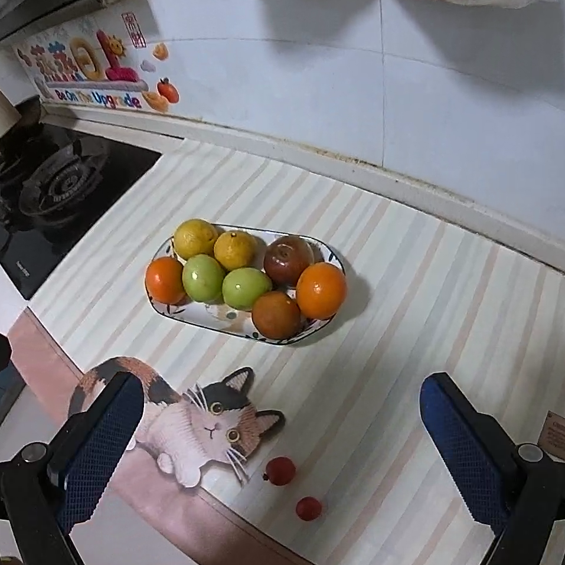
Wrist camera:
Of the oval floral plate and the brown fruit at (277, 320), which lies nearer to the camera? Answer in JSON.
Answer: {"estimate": "brown fruit"}
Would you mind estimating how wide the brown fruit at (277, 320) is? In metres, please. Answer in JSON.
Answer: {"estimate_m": 0.053}
